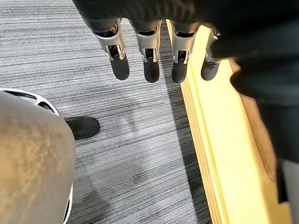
[request] Depth to the grey carpet floor at (28, 50), please. In millimeters, please. Tell me briefly.
[reply] Roughly 539 mm.
[request] which is nearer, the spot at pixel (227, 218) or the spot at pixel (131, 110)
Tell me briefly.
[reply] I'd say the spot at pixel (227, 218).
[request] In this photo, does the spot at pixel (62, 45) lie less than 300 mm from the point the shot was taken from?
[reply] no
[request] Looking from the camera, how much further away is the spot at pixel (154, 138) than the spot at pixel (141, 7)? In millimeters, please. Tell me briefly.
[reply] That's about 559 mm.
[request] the depth at the spot at pixel (189, 216)? In millimeters, please. Tell me briefly.
[reply] Maybe 652 mm.
